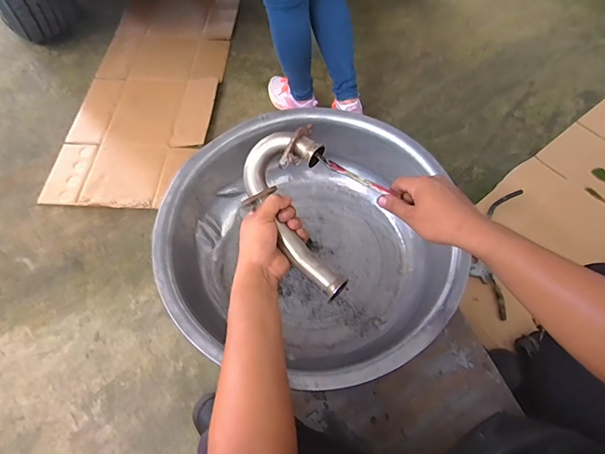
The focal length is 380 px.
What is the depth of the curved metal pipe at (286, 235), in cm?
53.1
